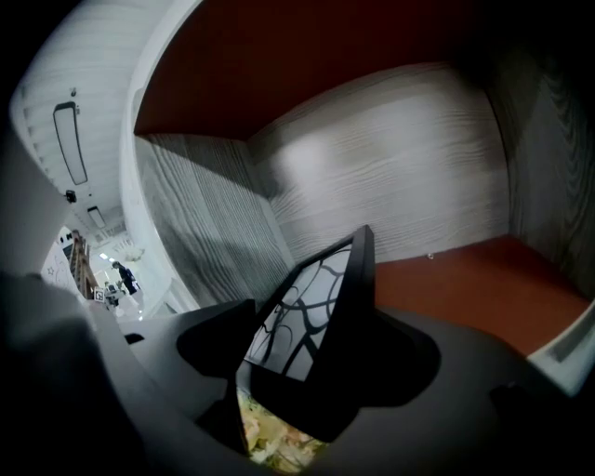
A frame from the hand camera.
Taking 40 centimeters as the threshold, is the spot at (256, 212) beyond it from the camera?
nope
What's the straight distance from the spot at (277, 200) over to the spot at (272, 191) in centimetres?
1.3
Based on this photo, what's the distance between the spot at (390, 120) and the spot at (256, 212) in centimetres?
16.9
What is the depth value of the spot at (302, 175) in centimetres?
14.5
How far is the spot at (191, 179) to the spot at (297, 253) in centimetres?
14.9
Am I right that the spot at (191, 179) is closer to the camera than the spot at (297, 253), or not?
yep
